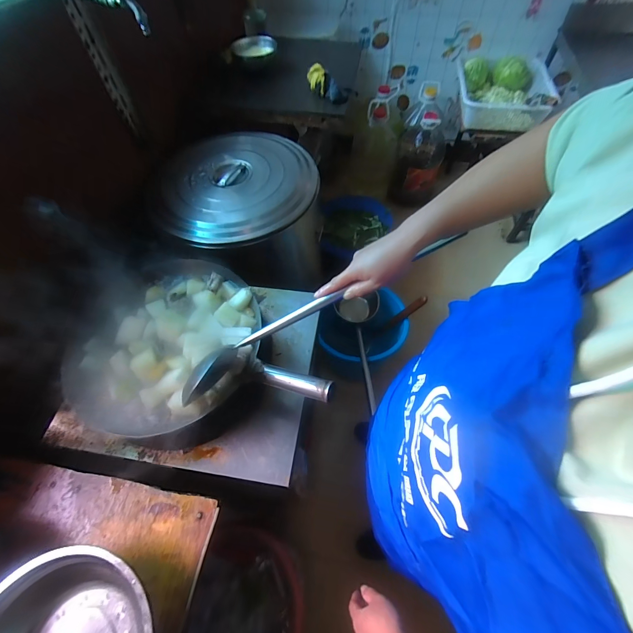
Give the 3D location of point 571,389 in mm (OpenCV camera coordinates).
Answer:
(139, 40, 174)

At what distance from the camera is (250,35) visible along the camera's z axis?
1193mm

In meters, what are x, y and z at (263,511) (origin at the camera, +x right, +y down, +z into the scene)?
(-0.190, 0.692, 1.138)

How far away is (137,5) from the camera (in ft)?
2.081

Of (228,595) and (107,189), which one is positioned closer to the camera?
(228,595)

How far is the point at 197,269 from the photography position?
2.410 ft

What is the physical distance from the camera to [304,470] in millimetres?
795

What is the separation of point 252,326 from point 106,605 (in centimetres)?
46.0

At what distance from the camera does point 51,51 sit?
29.40 inches

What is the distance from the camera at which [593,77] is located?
141.9 centimetres

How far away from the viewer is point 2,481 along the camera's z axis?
1.752 feet

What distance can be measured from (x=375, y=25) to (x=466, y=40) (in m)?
0.481

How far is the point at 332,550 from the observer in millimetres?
1117

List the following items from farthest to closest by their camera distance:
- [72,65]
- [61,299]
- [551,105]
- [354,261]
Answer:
[551,105]
[72,65]
[61,299]
[354,261]

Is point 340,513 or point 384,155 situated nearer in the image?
point 340,513

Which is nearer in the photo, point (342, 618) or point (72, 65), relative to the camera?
point (72, 65)

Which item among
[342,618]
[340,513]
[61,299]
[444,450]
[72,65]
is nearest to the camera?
[444,450]

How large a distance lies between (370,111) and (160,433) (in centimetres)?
180.4

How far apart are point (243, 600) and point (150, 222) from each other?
40.79 inches

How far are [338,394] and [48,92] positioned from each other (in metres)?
1.299

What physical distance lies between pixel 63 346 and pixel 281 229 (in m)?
0.564

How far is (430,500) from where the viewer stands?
0.223m

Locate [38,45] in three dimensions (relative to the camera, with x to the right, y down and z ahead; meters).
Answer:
(-0.636, -0.621, 0.735)
